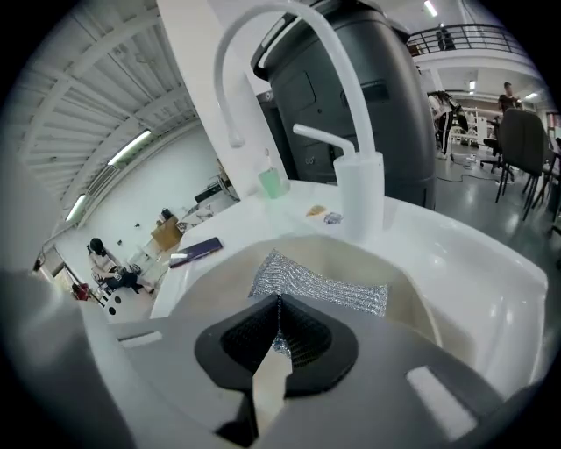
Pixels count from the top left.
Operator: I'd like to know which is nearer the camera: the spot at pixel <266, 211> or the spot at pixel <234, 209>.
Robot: The spot at pixel <266, 211>.
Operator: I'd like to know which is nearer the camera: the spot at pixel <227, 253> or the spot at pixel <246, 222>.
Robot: The spot at pixel <227, 253>.
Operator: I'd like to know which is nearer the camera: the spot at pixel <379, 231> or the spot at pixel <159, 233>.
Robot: The spot at pixel <379, 231>.
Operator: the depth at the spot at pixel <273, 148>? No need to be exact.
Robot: 53 cm.
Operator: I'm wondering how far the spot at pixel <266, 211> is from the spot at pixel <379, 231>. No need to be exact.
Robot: 30 cm.
